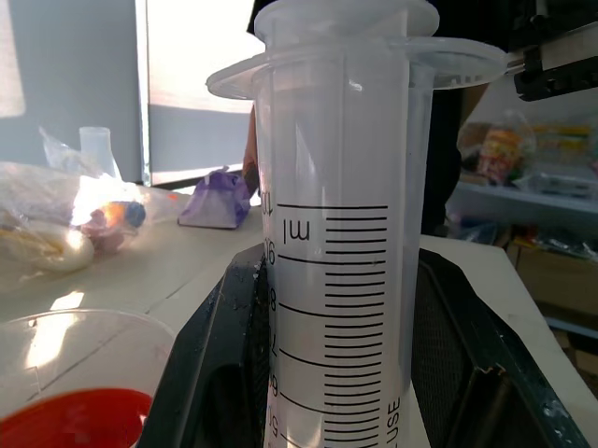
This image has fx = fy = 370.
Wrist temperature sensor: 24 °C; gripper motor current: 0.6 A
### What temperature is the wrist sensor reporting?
The wrist sensor is reporting 24 °C.

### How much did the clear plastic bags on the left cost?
I can't tell what the bags cost from a photo.

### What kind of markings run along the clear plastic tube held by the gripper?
It has black measuring lines with numbers and the letters "ml" printed on it.

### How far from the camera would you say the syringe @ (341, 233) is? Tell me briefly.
The depth of the syringe @ (341, 233) is 7.1 centimeters.

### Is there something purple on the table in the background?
Yes, there is a purple item standing on the table in the background.

